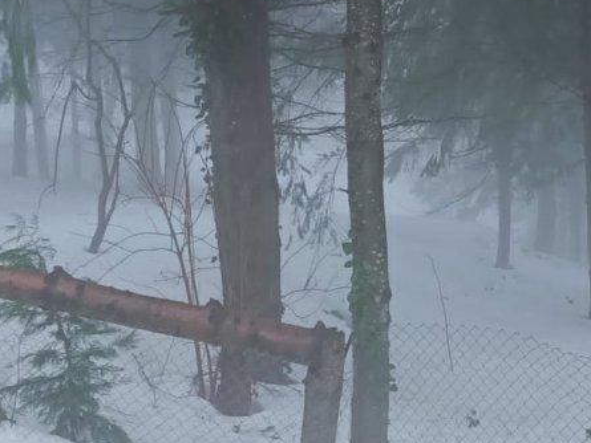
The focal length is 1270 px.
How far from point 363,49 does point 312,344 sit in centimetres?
202

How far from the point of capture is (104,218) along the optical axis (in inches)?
548

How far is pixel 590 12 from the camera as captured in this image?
55.4ft

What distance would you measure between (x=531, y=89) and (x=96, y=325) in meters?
10.9

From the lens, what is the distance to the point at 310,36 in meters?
11.3

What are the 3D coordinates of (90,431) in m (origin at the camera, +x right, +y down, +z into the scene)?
(-1.34, 1.39, 8.51)

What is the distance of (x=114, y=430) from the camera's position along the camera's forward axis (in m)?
8.37

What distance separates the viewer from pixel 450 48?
17.0 metres

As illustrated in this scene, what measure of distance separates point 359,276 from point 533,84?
10.4m

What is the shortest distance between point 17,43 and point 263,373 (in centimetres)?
362

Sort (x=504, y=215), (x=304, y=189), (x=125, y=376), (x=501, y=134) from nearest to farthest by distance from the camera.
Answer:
(x=125, y=376) < (x=304, y=189) < (x=501, y=134) < (x=504, y=215)

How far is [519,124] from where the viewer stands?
21.4m

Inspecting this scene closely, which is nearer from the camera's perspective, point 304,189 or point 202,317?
point 202,317

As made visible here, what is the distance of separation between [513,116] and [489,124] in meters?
0.84

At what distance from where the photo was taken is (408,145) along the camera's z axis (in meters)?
23.1

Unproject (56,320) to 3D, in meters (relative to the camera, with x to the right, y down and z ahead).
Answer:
(-1.49, 0.63, 8.23)

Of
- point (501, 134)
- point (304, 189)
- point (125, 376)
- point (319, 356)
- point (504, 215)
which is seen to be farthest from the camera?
point (504, 215)

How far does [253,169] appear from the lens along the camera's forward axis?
11690 mm

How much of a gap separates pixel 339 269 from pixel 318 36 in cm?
890

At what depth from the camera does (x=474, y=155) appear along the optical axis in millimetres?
34332

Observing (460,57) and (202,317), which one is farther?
(460,57)

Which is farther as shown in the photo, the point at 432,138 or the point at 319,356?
the point at 432,138

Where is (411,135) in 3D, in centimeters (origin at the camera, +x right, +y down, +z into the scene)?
(244, -180, 2676)
